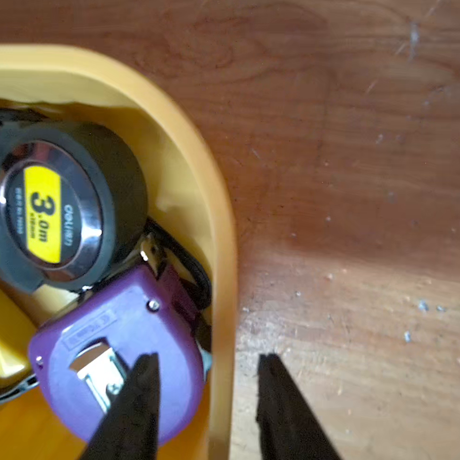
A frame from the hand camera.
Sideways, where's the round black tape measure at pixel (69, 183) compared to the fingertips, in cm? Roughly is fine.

Should be 5 cm to the left.

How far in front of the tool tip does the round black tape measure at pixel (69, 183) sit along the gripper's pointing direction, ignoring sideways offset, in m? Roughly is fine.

0.03 m ahead.

